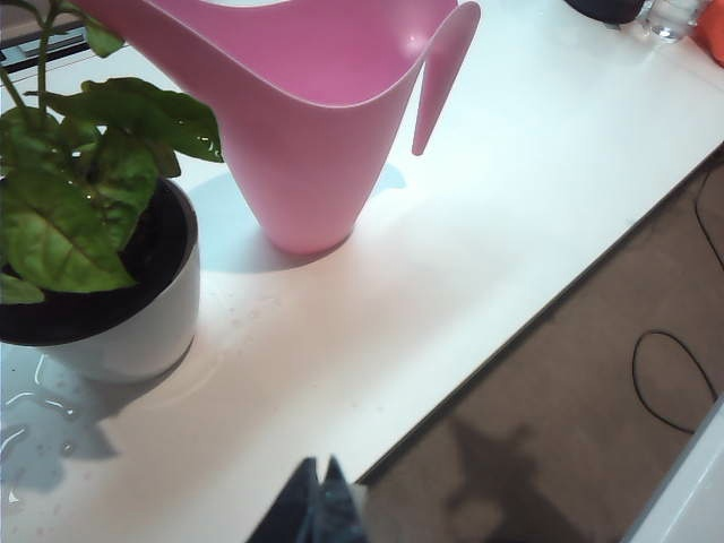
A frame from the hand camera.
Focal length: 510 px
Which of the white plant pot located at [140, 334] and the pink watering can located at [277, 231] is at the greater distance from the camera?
The pink watering can

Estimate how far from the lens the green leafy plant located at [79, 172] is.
23.1 cm

